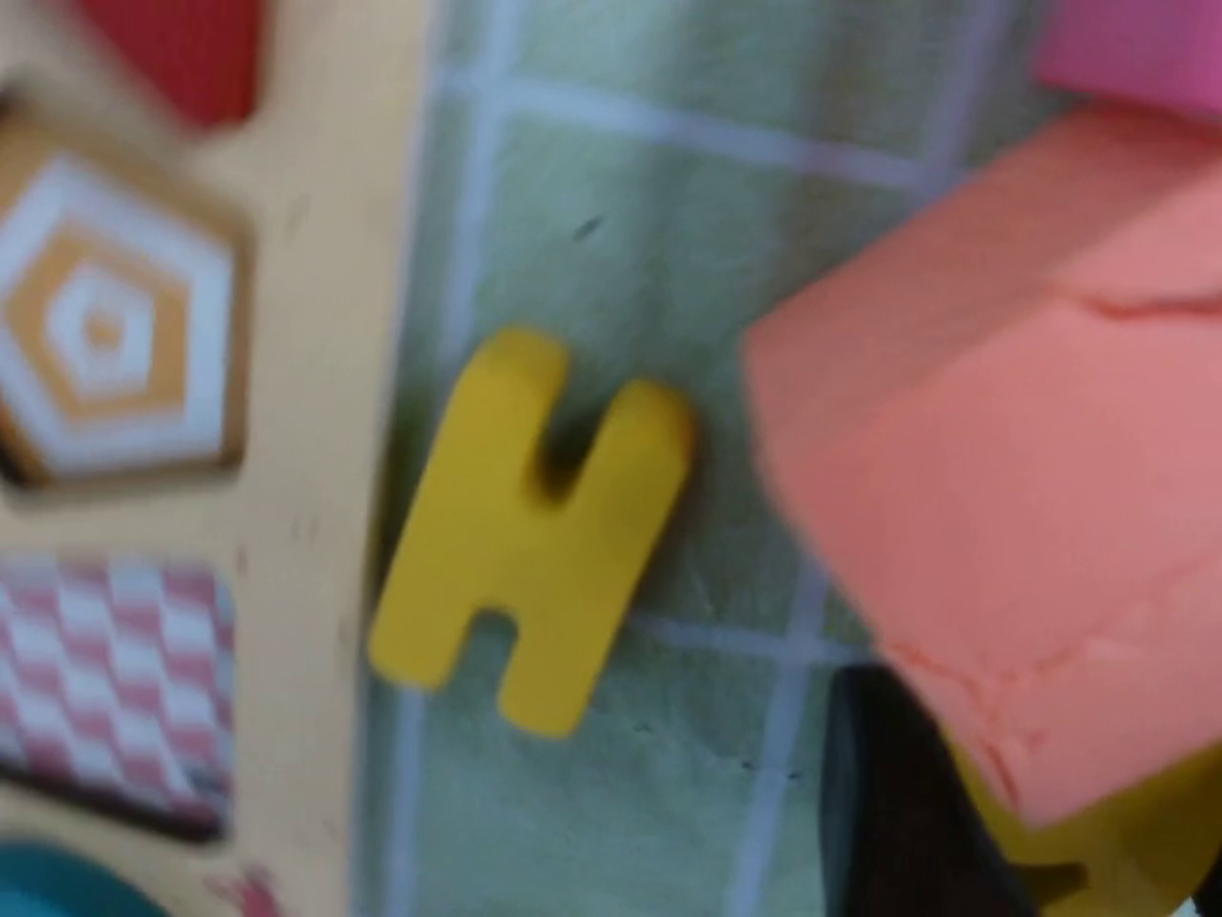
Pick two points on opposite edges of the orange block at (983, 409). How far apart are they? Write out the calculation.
Physical size ≈ 4.6 cm
Edges: (983, 176), (983, 772)
Size in the image = 772 - 176 = 596 px
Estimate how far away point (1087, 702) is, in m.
0.08
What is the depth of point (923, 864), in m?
0.08
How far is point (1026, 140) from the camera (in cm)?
9.6
